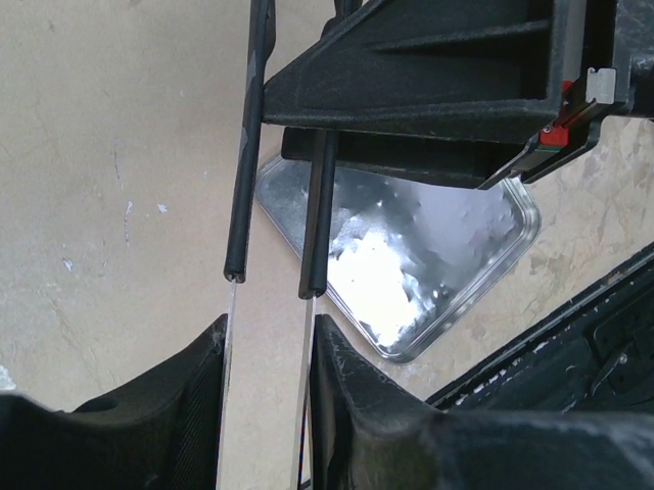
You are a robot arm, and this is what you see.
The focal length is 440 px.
**Question:** Camera-to-point at 185,321 range?
A. 652 millimetres
B. 446 millimetres
C. 305 millimetres
D. 954 millimetres
**Answer:** C. 305 millimetres

**Question:** Give me the range from the camera to the point at 175,193.
A. 52 millimetres
B. 168 millimetres
C. 93 millimetres
D. 302 millimetres
**Answer:** D. 302 millimetres

**Question:** What's nearer the camera in this picture, the point at 324,378 or the point at 243,35?
A. the point at 243,35
B. the point at 324,378
**Answer:** B. the point at 324,378

